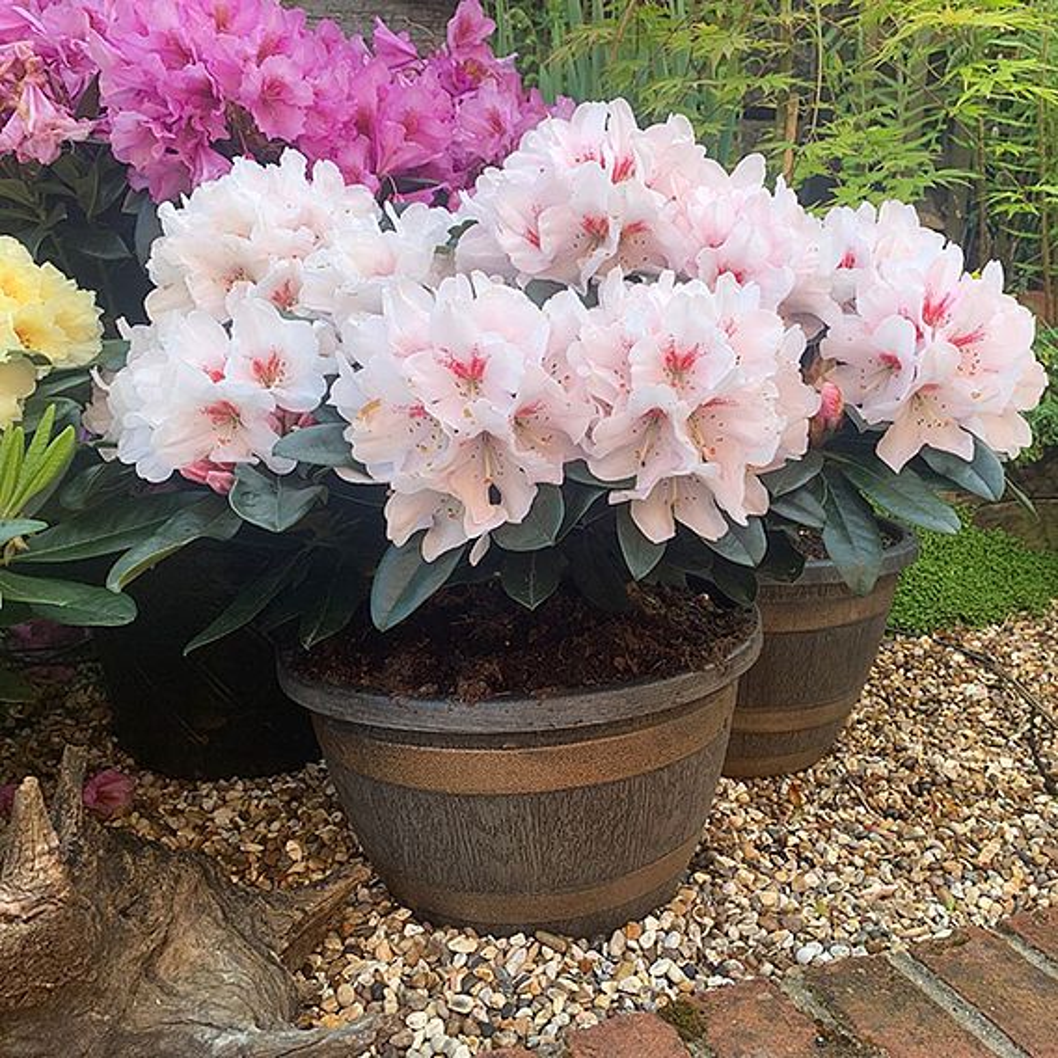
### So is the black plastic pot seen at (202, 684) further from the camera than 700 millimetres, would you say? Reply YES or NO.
YES

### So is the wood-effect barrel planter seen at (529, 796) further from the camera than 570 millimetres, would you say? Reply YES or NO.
YES

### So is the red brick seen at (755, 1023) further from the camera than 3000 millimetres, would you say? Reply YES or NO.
NO

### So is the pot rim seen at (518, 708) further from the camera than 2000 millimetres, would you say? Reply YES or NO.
NO

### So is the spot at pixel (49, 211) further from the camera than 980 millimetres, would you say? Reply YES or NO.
YES

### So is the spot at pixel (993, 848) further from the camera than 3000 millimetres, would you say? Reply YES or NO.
NO

